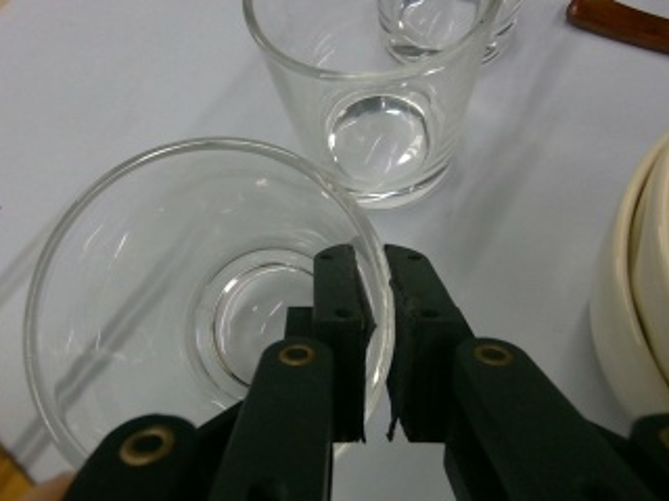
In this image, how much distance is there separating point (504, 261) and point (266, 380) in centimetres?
13.6

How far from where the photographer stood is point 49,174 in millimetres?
226

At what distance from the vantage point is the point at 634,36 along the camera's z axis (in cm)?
20.3

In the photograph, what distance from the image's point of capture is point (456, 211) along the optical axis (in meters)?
0.188

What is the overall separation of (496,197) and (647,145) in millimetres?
66

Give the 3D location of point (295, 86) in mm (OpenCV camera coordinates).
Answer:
(-11, -45, 125)

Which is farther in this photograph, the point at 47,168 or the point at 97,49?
the point at 97,49

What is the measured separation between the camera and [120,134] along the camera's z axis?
22.9cm

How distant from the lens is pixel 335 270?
0.101 m

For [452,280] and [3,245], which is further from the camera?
[3,245]

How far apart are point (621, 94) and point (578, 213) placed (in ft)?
0.207

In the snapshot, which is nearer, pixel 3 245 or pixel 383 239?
pixel 383 239

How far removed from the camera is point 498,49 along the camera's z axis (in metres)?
0.214

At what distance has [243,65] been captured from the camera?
0.235m

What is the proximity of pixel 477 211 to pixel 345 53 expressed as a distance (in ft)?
0.350

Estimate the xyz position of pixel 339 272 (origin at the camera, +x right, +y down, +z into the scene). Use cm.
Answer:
(0.1, 0.5, 9.8)

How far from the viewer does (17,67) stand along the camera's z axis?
25.8 cm
